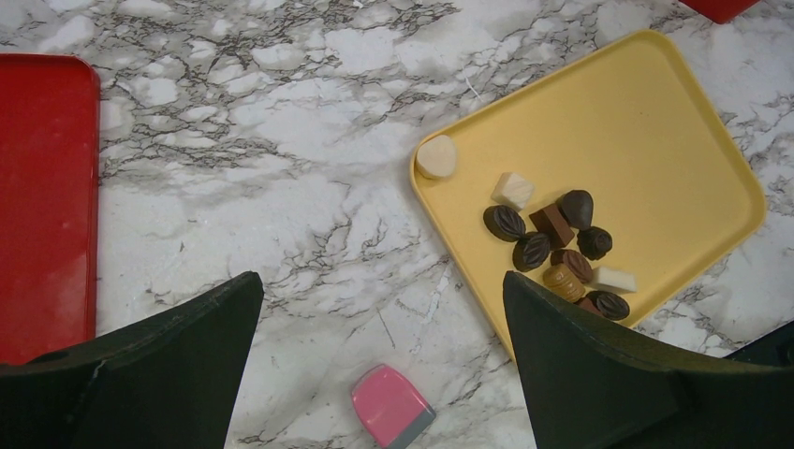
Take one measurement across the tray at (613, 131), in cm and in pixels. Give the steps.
Real size: about 22.2 cm
Edge pixels: (528, 86), (656, 308)
Size in pixels = sqrt((656 - 528)^2 + (308 - 86)^2) = 256 px
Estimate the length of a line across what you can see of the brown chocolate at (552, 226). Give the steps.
Real size: about 3.5 cm
Edge pixels: (541, 209), (564, 246)
Size in pixels = sqrt((564 - 541)^2 + (246 - 209)^2) = 44 px
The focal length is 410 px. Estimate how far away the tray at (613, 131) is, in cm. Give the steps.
Distance from the camera = focal length * real size / size in pixels = 410 * 22.2 / 256 = 35.6 cm
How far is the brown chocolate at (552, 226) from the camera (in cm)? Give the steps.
Distance from the camera = focal length * real size / size in pixels = 410 * 3.5 / 44 = 32.6 cm
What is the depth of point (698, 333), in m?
0.36
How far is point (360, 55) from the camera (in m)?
0.33
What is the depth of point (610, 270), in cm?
32.9
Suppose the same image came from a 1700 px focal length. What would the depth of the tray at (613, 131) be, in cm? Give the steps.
Distance from the camera = focal length * real size / size in pixels = 1700 * 22.2 / 256 = 147.4 cm
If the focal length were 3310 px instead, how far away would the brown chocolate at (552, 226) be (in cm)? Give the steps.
Distance from the camera = focal length * real size / size in pixels = 3310 * 3.5 / 44 = 263.3 cm
